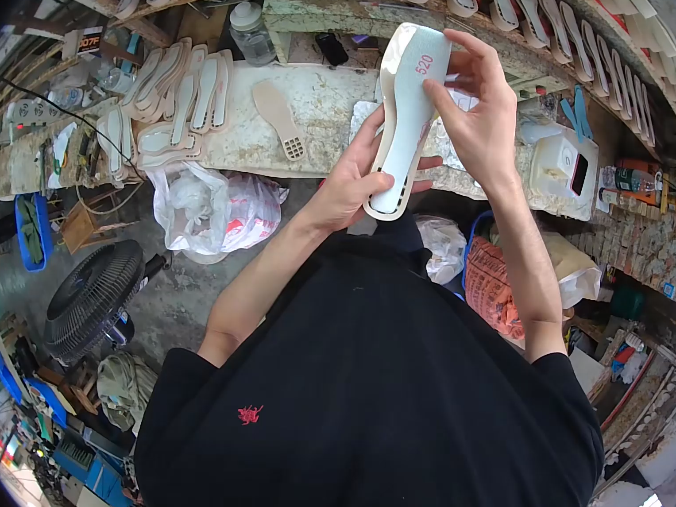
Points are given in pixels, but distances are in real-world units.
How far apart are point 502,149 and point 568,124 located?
2.977 ft

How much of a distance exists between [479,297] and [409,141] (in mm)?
1217

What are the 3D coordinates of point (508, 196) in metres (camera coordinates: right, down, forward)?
(0.168, -0.057, 0.229)

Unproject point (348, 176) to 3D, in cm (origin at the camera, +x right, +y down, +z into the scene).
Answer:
(1.0, -8.3, 28.8)

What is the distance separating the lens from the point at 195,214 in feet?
2.477

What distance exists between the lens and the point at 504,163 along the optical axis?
0.212 meters

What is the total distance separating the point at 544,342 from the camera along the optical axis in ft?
0.902

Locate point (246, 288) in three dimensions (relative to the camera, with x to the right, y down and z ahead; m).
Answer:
(-0.124, 0.047, 0.353)

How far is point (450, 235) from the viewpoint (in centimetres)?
136.2

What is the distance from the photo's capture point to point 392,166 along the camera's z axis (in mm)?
290

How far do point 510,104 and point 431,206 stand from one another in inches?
51.42

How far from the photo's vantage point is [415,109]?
253mm

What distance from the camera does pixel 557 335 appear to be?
10.78 inches

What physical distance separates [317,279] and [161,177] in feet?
2.125

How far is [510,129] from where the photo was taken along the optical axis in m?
0.194

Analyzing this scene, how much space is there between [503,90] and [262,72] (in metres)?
0.637

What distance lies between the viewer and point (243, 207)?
0.949 metres

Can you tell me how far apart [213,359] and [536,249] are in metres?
0.415
